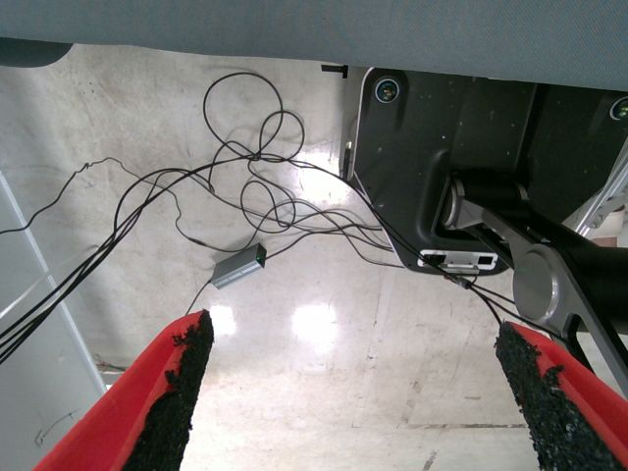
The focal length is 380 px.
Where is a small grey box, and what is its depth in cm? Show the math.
Pixel: (238, 267)
Edge pixels: (209, 281), (266, 251)
Span in the image = √((266 - 209)² + (281 - 251)²) = 64 px
Actual span ≈ 23.4 cm
Depth = focal length · actual span / span in the image = 380 · 23.4 / 64 = 138.9 cm
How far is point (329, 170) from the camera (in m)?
1.215
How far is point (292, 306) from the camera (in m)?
1.613
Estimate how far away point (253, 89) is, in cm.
106.5
